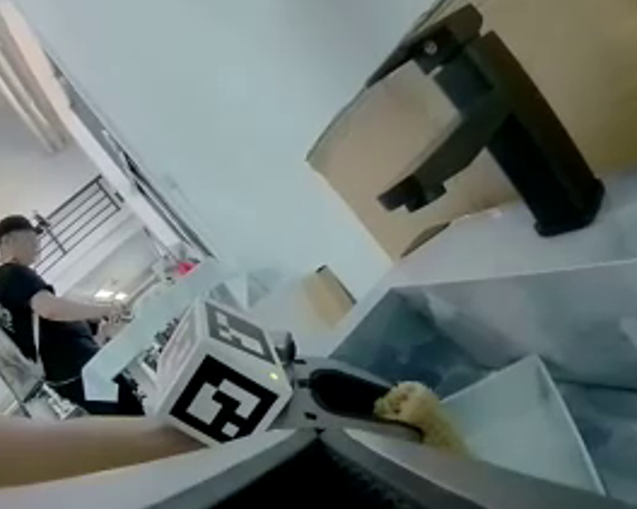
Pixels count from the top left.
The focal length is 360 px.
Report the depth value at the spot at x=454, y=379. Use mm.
I'd say 405 mm.
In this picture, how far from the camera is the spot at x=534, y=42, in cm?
Somewhere near 24.8 cm.
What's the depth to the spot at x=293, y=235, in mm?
Looks like 1085 mm.
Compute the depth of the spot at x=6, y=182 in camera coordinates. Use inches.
Depth: 212.0 in.
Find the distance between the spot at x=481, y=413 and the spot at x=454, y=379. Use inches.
Roughly 3.7 in in a straight line.
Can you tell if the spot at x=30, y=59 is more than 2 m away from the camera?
yes
